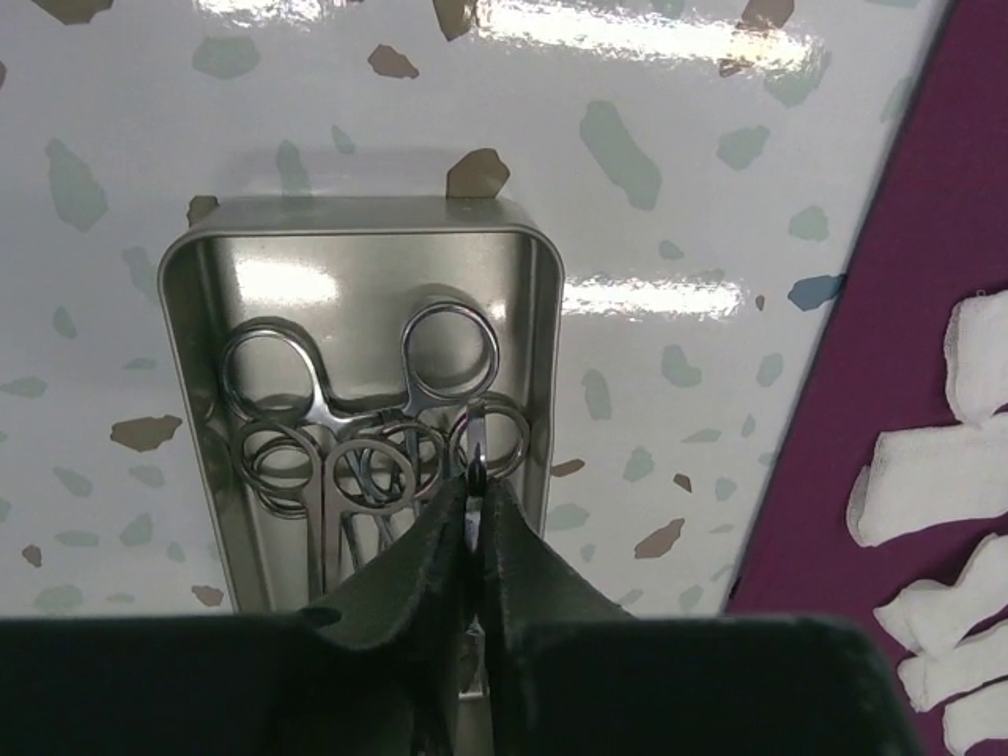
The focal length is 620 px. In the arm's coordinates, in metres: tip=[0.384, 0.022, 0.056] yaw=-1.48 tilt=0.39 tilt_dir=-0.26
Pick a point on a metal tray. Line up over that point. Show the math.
Metal tray: pixel (181, 315)
Going straight down, the gripper lands at: (468, 413)
Error right in the image ≈ -0.071 m
Error up in the image ≈ 0.034 m
Image right, in the arm's axes = (cos(yaw), sin(yaw)) = (cos(-1.48), sin(-1.48)) = (0.091, -0.996)
Image up, in the arm's axes = (-sin(yaw), cos(yaw)) = (0.996, 0.091)
Move = error right * image right + error up * image up = -0.071 * (0.091, -0.996) + 0.034 * (0.996, 0.091) = (0.027, 0.074) m
Goal = tip + move = (0.384, 0.022) + (0.027, 0.074) = (0.411, 0.096) m
Length of the move = sqrt(0.027^2 + 0.074^2) = 0.079 m
Lined up already (within 0.02 m)? 0.079 >= 0.02, so no
